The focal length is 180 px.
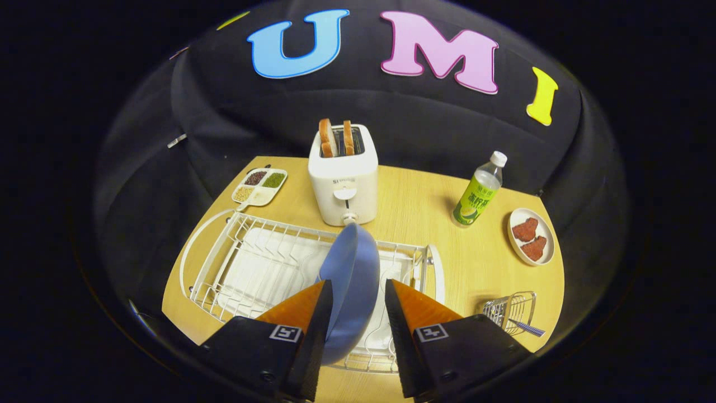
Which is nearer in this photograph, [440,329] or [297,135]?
[440,329]

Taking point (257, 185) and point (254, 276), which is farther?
point (257, 185)

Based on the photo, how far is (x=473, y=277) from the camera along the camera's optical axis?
303mm

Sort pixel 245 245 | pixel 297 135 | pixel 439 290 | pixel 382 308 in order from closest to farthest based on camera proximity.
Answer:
1. pixel 439 290
2. pixel 382 308
3. pixel 245 245
4. pixel 297 135

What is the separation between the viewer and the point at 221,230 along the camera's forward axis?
1.182 ft

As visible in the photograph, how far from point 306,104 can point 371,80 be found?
206 millimetres

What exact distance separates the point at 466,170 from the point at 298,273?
2.068ft

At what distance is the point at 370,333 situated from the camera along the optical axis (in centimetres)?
23.3

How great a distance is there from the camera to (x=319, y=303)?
101 mm

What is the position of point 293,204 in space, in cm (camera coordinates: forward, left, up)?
(43.1, 17.4, 1.5)

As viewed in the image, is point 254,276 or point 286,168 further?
point 286,168

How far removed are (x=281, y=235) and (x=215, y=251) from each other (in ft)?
0.496

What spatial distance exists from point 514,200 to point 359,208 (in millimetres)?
511

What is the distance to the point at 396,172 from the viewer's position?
536 millimetres

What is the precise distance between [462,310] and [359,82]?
2.111 ft

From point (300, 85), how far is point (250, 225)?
45.1 cm

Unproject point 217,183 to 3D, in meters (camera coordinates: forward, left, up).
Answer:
(0.680, 0.720, 0.146)

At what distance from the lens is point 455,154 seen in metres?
0.527

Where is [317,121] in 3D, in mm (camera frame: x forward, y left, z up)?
(489, 142, 307)

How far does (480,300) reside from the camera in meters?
0.264

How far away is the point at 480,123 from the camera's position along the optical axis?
0.414 meters

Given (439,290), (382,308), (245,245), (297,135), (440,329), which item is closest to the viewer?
(440,329)

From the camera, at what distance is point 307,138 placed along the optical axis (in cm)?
54.5
